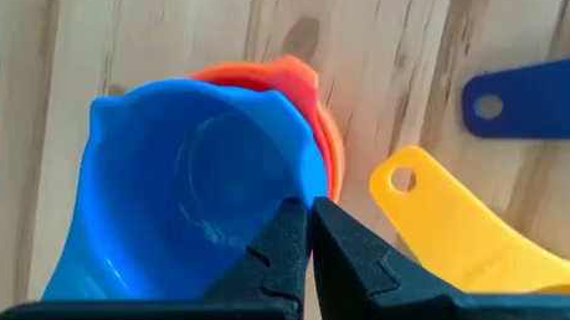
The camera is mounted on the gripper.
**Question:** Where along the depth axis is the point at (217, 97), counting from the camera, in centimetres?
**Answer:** 11.3 centimetres

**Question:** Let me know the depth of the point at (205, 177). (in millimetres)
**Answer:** 137 millimetres

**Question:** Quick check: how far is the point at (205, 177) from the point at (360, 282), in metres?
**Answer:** 0.083 metres

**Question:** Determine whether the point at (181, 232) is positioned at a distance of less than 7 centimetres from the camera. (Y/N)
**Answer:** N

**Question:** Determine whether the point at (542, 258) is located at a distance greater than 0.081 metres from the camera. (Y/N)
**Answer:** Y

